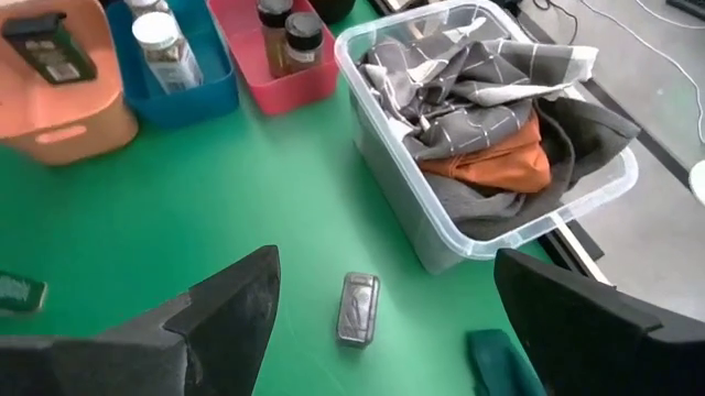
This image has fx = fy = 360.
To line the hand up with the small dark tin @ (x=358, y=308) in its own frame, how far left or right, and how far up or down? Left by 9 mm; down by 135 mm.
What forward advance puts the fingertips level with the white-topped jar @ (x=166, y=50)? About 344 mm.
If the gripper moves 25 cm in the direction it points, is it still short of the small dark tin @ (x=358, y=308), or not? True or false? False.
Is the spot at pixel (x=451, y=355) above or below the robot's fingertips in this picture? Below.
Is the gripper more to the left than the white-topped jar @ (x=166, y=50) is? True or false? False.
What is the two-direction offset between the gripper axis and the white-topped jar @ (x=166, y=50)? Left by 228 mm; up by 75 mm.
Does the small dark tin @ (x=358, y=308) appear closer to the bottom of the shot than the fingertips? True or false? True.
